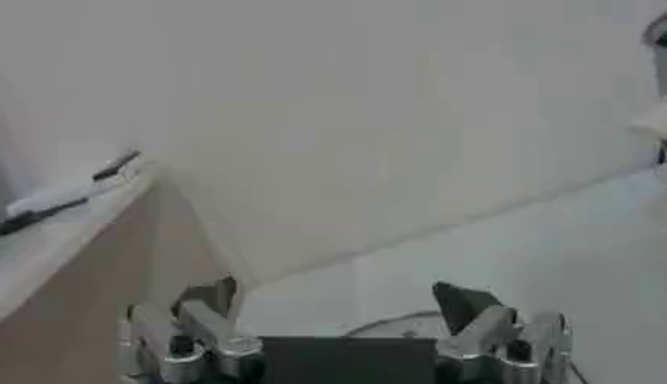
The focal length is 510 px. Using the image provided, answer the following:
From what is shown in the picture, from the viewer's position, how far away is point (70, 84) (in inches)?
25.52

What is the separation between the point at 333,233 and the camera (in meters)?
0.706

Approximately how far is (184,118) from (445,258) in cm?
37.3

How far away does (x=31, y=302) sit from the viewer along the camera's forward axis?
766mm

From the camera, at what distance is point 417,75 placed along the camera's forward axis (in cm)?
62.3

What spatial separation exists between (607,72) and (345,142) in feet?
1.051

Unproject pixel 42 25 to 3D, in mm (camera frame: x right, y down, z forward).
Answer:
(-371, -212, 623)

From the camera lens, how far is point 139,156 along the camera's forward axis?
669 millimetres

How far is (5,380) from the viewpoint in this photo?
821 mm

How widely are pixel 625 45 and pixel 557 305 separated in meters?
0.326

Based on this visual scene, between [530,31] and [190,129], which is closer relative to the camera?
[530,31]

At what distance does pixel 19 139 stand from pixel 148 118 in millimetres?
189

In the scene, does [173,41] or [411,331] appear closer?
[411,331]

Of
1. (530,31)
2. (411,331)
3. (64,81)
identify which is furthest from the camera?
(64,81)

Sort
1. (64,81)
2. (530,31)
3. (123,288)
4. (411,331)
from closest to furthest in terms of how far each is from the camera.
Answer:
(411,331), (530,31), (64,81), (123,288)

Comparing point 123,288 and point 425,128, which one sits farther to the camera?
point 123,288

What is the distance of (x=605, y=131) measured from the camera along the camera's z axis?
0.635 metres

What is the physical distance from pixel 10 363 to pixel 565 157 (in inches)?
34.64

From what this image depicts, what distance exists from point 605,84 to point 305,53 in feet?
1.181

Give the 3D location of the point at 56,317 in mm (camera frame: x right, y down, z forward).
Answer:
(-425, 192, 776)

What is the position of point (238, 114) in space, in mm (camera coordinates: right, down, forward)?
(-123, -101, 653)

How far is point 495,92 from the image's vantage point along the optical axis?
0.626 m

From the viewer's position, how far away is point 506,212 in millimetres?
668
